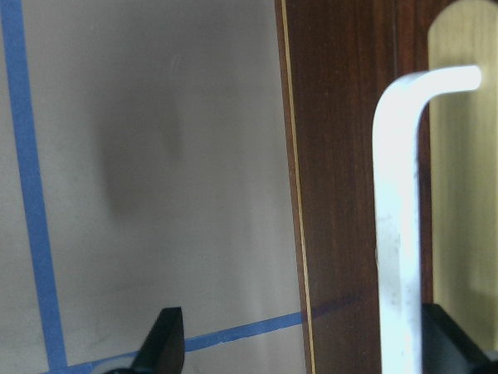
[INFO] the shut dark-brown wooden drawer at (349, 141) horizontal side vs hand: right
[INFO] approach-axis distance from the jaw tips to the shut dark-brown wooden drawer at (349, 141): 49 millimetres
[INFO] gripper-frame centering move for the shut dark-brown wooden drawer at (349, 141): right 29 millimetres; up 70 millimetres
